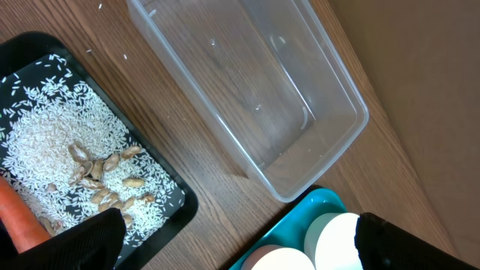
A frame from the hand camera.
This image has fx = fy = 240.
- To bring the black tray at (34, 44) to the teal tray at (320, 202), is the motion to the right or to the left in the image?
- Right.
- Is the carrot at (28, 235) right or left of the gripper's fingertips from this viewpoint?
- Left.
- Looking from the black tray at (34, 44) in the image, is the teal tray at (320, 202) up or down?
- Down.
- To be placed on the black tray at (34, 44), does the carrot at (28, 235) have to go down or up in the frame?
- Up.
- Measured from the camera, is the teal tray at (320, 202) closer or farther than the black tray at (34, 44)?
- Farther.
